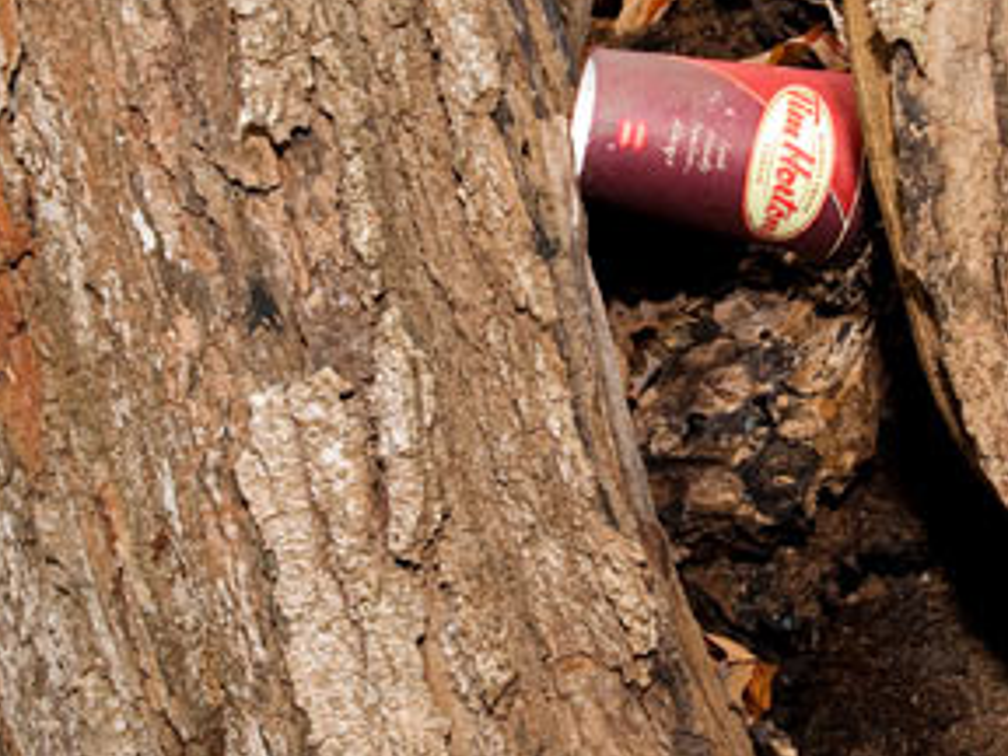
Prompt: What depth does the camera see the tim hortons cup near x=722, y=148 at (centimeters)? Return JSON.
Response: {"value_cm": 62.2}

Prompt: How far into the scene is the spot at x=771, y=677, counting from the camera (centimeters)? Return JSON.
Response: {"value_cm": 60.8}

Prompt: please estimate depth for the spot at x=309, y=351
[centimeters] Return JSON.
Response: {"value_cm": 45.6}

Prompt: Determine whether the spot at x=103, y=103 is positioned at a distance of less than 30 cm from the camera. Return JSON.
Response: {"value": false}

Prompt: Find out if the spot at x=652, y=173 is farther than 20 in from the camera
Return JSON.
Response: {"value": true}

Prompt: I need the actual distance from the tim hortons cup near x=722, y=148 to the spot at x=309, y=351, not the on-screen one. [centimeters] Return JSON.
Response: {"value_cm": 22.4}

